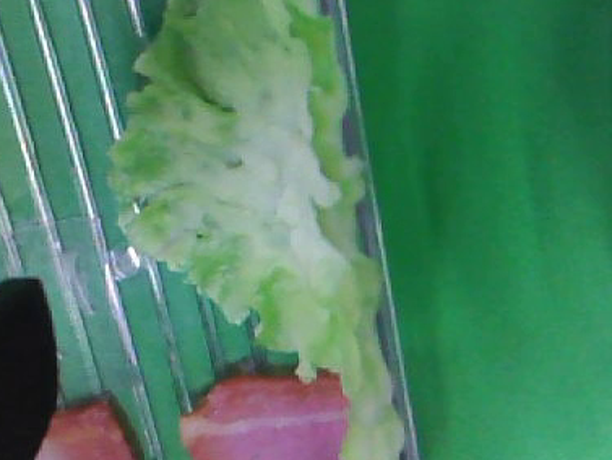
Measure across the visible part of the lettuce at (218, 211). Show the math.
True size: about 6.0 cm
Edge pixels: (124, 229), (362, 186)
Size in the image = sqrt((362 - 124)^2 + (229 - 186)^2) = 242 px
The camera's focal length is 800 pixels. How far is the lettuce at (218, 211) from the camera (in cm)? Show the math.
Distance = focal length * true size / size in the image = 800 * 6.0 / 242 = 19.8 cm
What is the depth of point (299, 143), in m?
0.19
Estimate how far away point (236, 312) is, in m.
0.21
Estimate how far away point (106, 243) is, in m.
0.20
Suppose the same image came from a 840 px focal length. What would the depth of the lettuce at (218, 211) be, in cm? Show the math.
Distance = focal length * true size / size in the image = 840 * 6.0 / 242 = 20.8 cm
